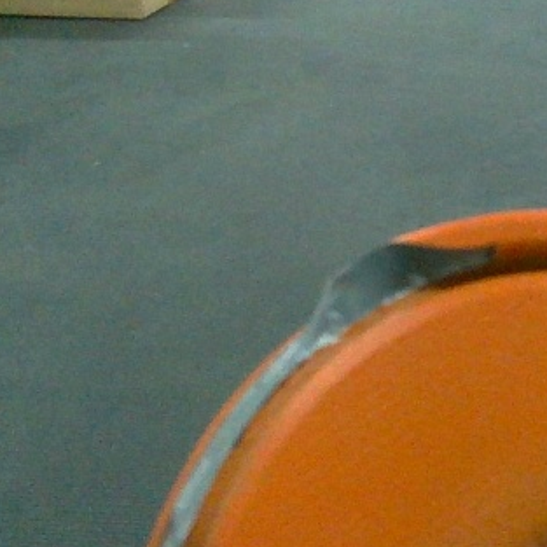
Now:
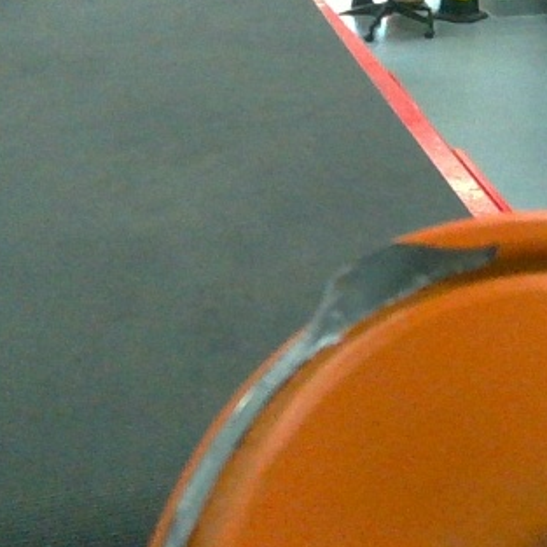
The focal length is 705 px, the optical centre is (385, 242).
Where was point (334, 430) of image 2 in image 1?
moved
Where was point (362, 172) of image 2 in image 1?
out of view
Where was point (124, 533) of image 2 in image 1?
out of view
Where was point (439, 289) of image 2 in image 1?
moved
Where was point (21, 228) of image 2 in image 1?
[319, 252]
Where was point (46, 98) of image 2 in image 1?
[330, 103]
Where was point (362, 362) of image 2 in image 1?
moved
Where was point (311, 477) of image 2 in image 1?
moved
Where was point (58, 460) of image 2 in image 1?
out of view
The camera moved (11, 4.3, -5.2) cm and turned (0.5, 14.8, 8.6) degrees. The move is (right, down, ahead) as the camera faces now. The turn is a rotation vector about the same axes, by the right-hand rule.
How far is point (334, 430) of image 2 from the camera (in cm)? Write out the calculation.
Match in image 1: it moved, so can't triangulate
Depth: about 8.2 cm
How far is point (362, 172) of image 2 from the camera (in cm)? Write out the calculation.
Match in image 1: out of view, so can't triangulate
Depth: about 68.4 cm
